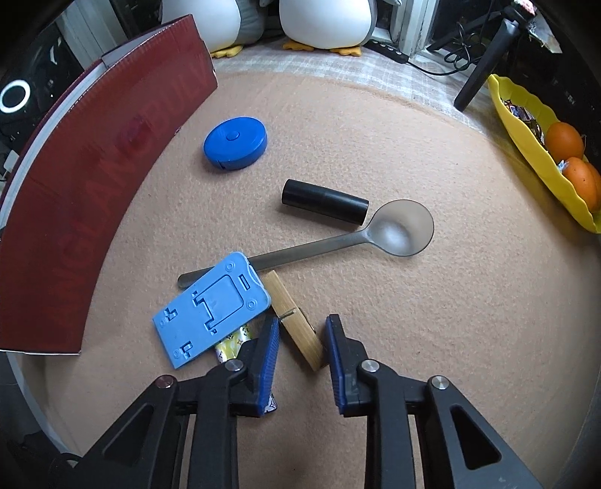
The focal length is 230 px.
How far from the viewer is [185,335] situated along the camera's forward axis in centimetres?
11.7

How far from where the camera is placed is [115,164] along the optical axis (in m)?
0.126

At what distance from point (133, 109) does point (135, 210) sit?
0.284 ft

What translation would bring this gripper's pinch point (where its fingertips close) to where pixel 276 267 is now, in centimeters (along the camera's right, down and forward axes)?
(-1.6, -3.3, 0.8)

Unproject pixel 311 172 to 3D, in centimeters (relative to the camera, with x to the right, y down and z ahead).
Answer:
(0.7, -6.3, 15.5)

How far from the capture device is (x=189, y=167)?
16.3cm

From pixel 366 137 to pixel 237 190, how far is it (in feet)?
0.357

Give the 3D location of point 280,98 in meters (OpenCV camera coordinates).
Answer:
(-0.020, -0.154, 0.180)

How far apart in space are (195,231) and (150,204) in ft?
0.187

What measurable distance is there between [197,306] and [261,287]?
0.041 m

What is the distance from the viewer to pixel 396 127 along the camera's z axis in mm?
165

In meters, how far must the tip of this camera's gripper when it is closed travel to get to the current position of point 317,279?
0.028

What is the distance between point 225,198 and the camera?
15.2cm

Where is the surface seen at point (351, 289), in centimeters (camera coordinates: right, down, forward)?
(2.9, 1.6, 13.2)

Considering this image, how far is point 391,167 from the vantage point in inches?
6.06

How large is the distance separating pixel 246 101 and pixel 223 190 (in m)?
0.109

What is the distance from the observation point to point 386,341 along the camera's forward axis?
12.3cm

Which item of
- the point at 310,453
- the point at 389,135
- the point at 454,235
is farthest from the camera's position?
the point at 389,135

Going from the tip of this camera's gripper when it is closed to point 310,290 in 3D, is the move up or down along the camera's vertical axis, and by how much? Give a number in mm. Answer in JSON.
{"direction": "up", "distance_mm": 19}

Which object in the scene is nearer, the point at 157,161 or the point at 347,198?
the point at 347,198

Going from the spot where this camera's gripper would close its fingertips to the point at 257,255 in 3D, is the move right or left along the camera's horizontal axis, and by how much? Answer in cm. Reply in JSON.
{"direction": "left", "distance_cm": 2.8}

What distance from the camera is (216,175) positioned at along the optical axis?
0.519 feet

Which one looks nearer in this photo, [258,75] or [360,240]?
[360,240]

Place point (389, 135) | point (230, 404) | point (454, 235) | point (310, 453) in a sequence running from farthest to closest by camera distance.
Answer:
point (389, 135) > point (454, 235) > point (310, 453) > point (230, 404)

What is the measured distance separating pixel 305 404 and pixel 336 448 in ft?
0.124

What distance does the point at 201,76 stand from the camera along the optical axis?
16.1cm
